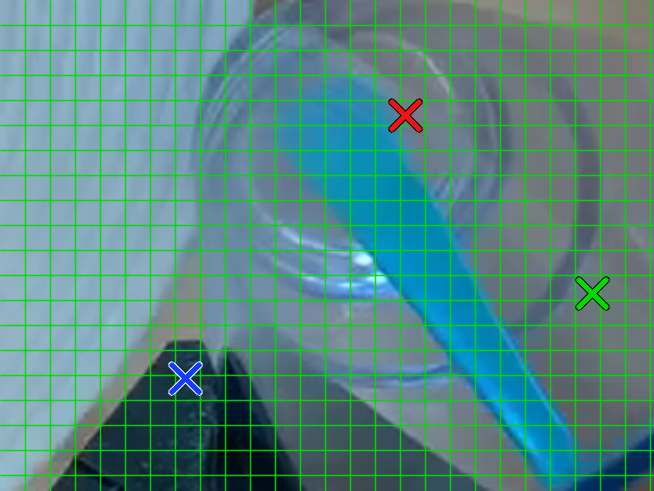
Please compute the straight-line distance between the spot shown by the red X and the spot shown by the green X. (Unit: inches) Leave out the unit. 2.6
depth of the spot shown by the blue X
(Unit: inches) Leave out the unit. 3.6
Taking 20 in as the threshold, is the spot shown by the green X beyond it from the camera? No.
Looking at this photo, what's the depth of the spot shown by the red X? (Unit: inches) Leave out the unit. 8.9
